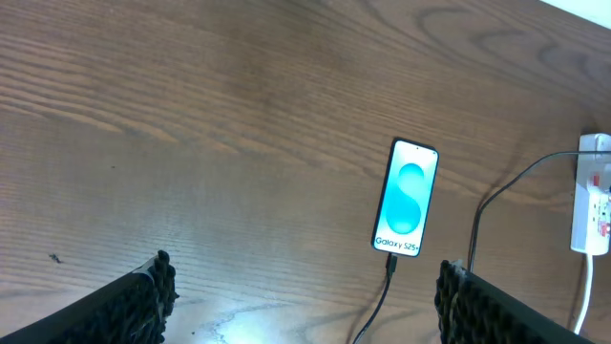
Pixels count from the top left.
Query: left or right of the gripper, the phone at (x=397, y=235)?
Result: right
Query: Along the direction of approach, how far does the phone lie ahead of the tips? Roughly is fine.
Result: 0.28 meters
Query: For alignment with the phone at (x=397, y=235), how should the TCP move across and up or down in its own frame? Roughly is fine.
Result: 0.13 meters right and 0.20 meters down
